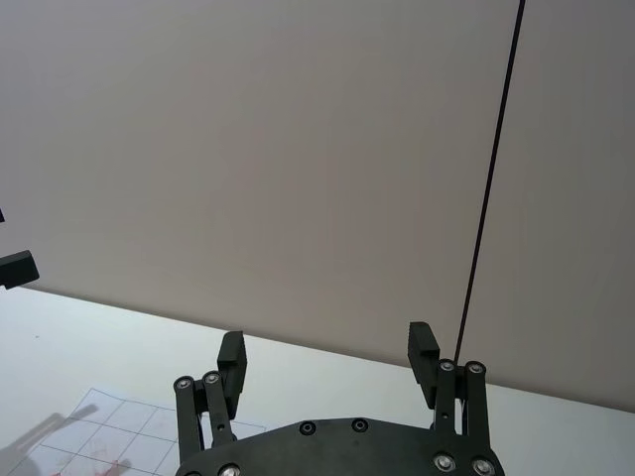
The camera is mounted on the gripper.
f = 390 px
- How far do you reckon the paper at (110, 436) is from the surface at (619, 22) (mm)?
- 544 millimetres
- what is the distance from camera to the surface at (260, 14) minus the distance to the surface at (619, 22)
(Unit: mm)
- 86 millimetres
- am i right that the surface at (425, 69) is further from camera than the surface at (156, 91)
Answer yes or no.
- No
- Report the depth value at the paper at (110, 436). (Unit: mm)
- 370 millimetres
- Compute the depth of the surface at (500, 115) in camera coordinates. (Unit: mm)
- 323 millimetres
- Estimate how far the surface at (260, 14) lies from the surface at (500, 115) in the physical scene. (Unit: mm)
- 234 millimetres
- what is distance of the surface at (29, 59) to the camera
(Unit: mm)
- 469 millimetres
